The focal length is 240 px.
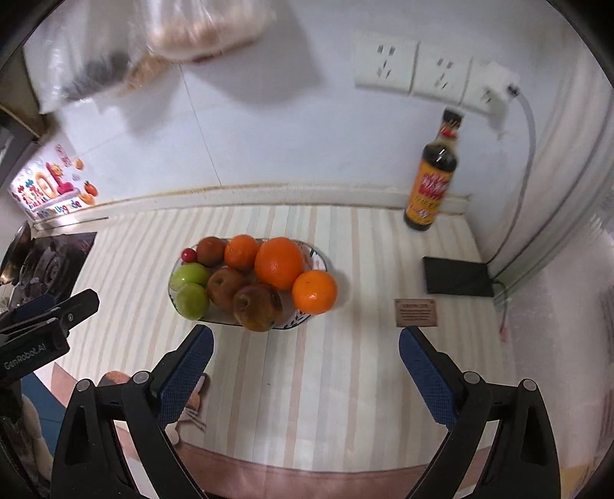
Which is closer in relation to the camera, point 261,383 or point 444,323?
point 261,383

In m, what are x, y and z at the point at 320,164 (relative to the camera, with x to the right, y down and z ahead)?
(0.028, -0.177, 0.412)

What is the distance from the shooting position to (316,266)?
1.242ft

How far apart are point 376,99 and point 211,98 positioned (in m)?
0.259

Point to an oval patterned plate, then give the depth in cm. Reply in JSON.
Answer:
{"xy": [319, 262], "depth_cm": 37.7}

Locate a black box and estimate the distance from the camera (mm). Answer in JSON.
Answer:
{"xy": [456, 276], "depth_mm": 366}

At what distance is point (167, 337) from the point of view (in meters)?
0.344

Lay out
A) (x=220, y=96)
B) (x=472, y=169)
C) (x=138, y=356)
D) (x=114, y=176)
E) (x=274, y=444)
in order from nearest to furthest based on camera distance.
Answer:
(x=274, y=444), (x=220, y=96), (x=138, y=356), (x=472, y=169), (x=114, y=176)

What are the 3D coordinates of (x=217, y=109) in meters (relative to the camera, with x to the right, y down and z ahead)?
(-0.144, -0.250, 0.314)

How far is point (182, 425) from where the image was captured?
264 millimetres

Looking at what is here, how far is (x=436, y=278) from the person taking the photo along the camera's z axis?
0.367 m

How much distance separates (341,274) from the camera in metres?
0.393

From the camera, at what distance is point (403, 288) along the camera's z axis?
371 mm

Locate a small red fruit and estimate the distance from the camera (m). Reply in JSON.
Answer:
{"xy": [188, 254], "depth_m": 0.361}

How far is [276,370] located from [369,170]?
14.84 inches

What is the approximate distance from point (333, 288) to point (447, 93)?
34.8 centimetres

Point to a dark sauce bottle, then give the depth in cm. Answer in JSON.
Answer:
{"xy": [431, 180], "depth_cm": 33.0}

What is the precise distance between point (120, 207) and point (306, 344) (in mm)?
611

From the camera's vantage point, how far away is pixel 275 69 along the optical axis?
0.258 metres

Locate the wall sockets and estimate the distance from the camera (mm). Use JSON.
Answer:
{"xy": [385, 66], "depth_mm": 235}

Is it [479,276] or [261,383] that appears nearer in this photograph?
[261,383]

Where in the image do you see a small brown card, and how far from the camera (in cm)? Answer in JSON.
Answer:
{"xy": [416, 313], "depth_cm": 34.6}

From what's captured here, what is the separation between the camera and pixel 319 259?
0.379 metres
